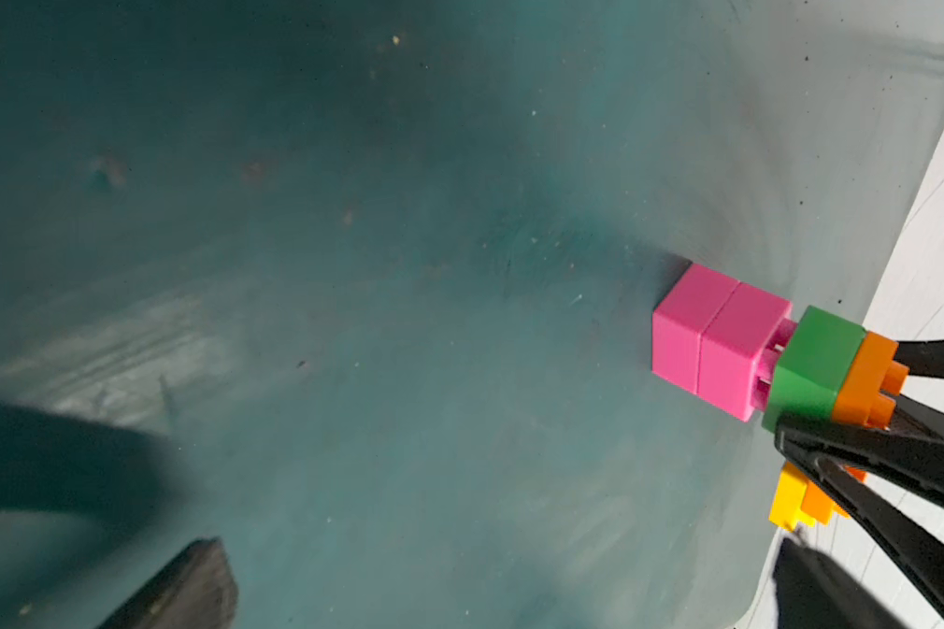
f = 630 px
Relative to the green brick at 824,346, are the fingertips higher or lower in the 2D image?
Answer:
lower
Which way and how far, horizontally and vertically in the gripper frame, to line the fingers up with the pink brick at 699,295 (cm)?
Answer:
6.6 right, 3.1 down
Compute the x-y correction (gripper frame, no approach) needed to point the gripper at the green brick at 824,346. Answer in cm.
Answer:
10.4 right, 3.9 down
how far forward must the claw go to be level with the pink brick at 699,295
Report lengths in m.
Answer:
0.121
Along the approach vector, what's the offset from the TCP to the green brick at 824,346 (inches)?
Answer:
4.1
